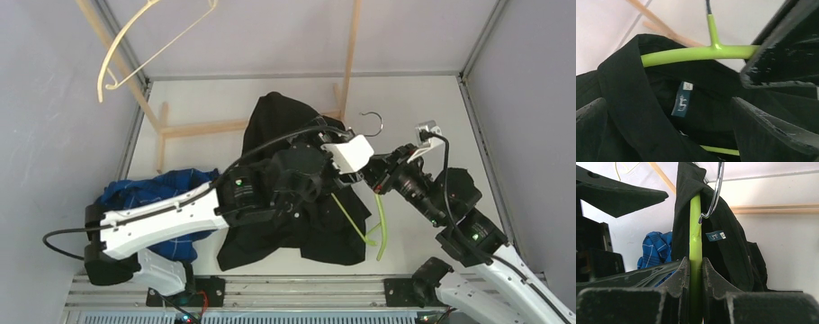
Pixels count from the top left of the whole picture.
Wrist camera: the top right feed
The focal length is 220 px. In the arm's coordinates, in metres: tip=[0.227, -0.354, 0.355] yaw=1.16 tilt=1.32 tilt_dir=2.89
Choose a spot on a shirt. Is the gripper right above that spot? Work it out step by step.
Shirt: pixel (630, 120)
Where the gripper would land: (723, 126)
Offset right in the picture ≈ -0.036 m
Offset up in the picture ≈ -0.008 m, ignoring height (the point only appears above the landing spot because of the viewpoint)
Picture right, in the arm's axes = (cos(yaw), sin(yaw)) = (cos(1.16), sin(1.16)) = (0.399, 0.917)
Picture up, in the arm's axes = (-sin(yaw), cos(yaw)) = (-0.917, 0.399)
Move = offset right × picture right + offset up × picture up = -0.036 × (0.399, 0.917) + (-0.008) × (-0.917, 0.399) = (-0.007, -0.036) m
Target = tip + move = (0.227, -0.354) + (-0.007, -0.036) = (0.220, -0.390) m
Distance to move = √((-0.007)² + (-0.036)²) = 0.037 m
Lined up (within 0.02 m)? 0.037 ≥ 0.02, so no
